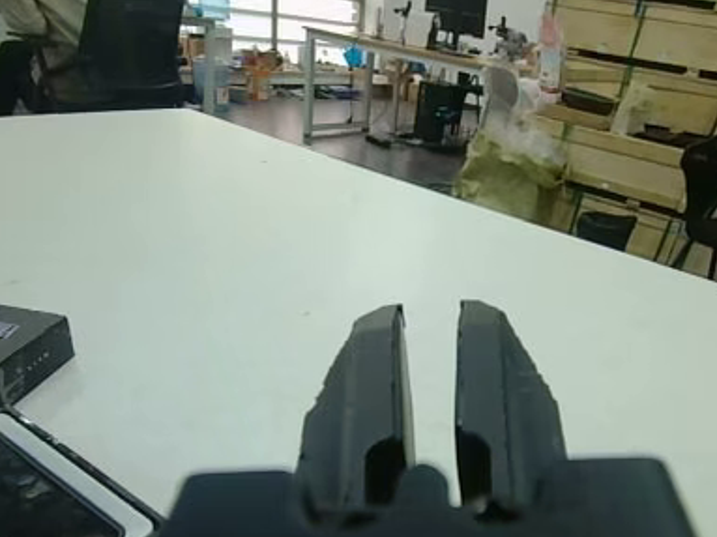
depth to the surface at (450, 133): 4.90 meters
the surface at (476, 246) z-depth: 0.59 meters
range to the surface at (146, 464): 0.26 meters
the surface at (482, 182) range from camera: 2.71 meters
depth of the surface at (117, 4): 2.29 meters
